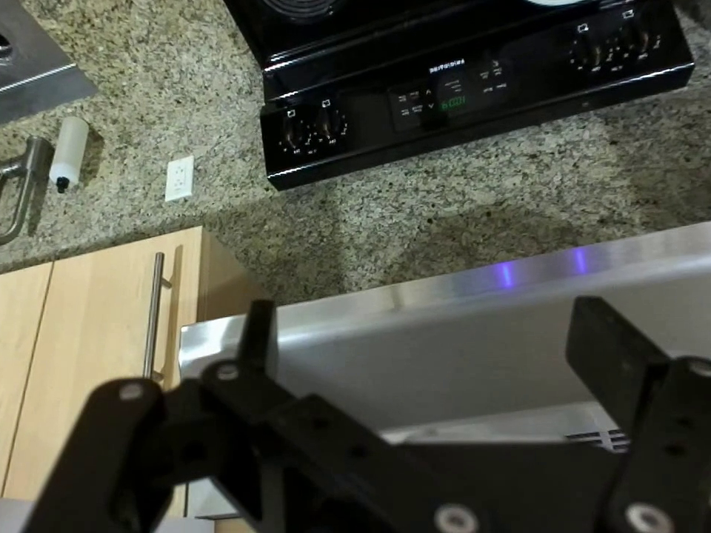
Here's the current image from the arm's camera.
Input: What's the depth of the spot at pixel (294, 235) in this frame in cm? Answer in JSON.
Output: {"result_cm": 104.9}
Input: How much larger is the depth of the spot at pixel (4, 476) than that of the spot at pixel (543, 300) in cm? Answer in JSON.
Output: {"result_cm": 19.5}
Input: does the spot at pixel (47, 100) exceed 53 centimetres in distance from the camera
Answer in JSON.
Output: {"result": true}
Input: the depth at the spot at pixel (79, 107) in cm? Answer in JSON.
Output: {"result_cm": 124.1}
